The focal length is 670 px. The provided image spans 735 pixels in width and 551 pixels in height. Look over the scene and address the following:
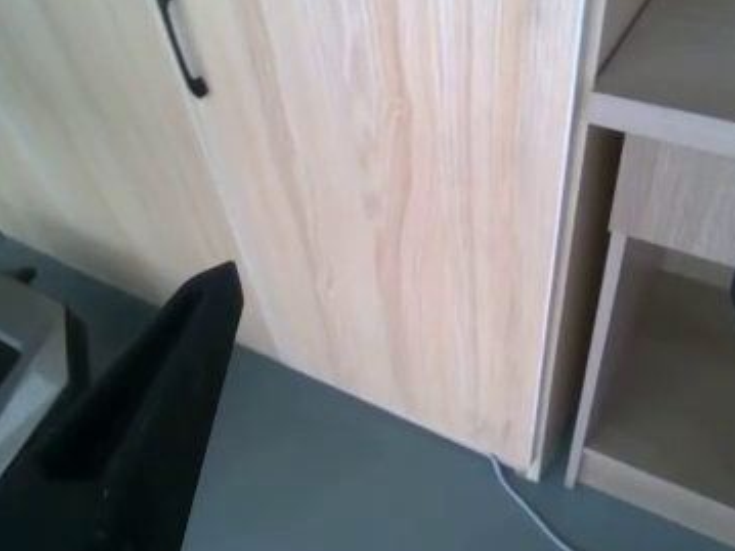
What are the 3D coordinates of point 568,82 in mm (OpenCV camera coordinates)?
(156, -148, 513)

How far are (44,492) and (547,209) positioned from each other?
22.49 inches

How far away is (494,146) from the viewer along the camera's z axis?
59.1 cm

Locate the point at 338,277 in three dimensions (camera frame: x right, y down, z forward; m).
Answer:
(-0.032, 0.004, 0.857)

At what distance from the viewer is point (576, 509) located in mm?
984

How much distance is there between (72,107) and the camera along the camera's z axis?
2.940ft

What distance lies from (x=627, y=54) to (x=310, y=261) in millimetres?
462

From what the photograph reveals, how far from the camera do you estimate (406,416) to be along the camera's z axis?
3.397 ft

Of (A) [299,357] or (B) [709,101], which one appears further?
(A) [299,357]

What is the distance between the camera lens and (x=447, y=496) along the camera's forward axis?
1.006m

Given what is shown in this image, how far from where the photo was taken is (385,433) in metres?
1.079

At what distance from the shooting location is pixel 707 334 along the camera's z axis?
39.92 inches

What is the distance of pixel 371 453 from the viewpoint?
3.483 feet

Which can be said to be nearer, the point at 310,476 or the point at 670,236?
the point at 670,236

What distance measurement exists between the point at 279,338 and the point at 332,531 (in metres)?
0.304

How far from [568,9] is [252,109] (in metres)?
0.356

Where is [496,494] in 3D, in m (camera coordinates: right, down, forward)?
(0.201, 0.338, 1.002)

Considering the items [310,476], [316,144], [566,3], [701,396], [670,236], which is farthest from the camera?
[310,476]

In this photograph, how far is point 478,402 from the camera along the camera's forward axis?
89.8cm

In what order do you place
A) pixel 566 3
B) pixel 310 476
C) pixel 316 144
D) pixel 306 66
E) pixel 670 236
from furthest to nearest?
pixel 310 476 → pixel 316 144 → pixel 306 66 → pixel 670 236 → pixel 566 3

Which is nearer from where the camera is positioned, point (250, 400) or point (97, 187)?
point (97, 187)

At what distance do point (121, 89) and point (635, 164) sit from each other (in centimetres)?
58.4

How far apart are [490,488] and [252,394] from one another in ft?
1.401
